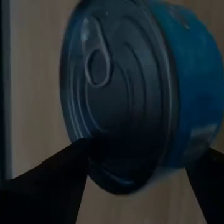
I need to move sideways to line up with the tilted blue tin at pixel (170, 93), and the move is 0.7 centimeters right.
